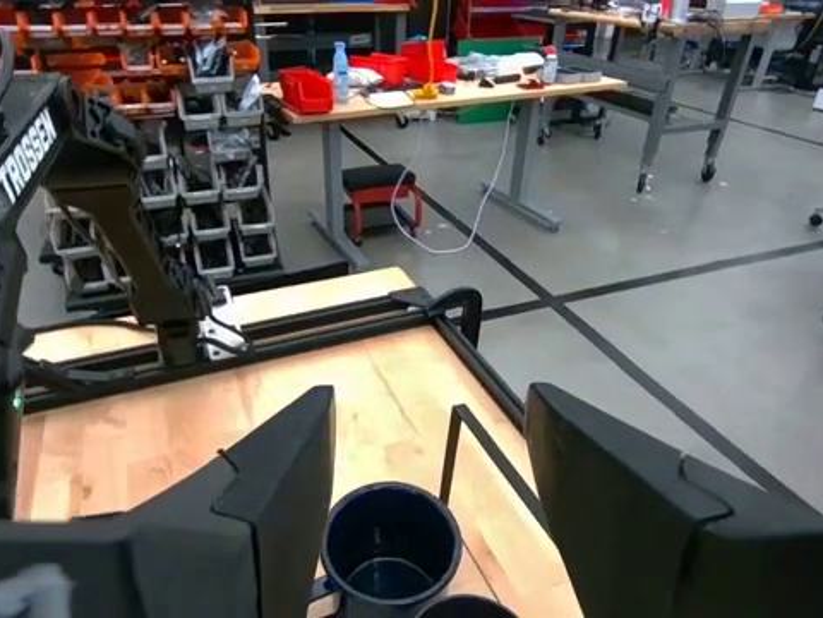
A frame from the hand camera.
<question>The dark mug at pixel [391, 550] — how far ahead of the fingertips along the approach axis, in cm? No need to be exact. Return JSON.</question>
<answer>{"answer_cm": 27}</answer>
